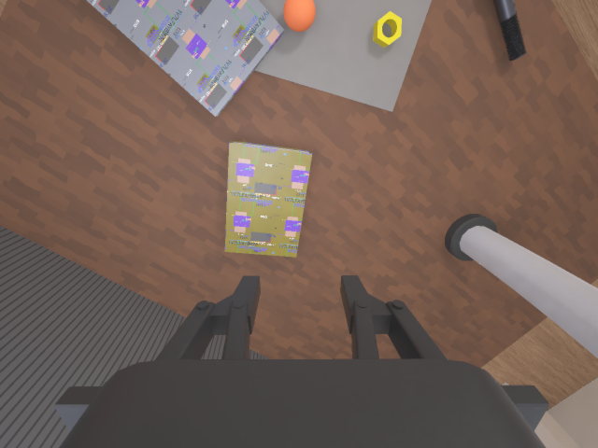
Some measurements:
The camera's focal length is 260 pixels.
### Given 100 centimetres, is the surface at (185, 289) nearer the camera than that? Yes or no?
Yes

### I'd like the distance from the camera to the nut at pixel (394, 27). A rough figure will do. Say it as you would aloud.
Thirty-five centimetres

### What's the depth of the ball at pixel (299, 14) in this frame? A rough figure will do. Say it as you would aloud.
Thirty-one centimetres

### Tell me the distance between the nut at pixel (394, 27) and the ball at pixel (299, 14). A rough figure will do. Say it as you would aloud.
Thirteen centimetres

### How much distance separates the camera from the bolt at pixel (510, 28)? A rough figure will do. Say it as you would aloud.
Thirty-six centimetres

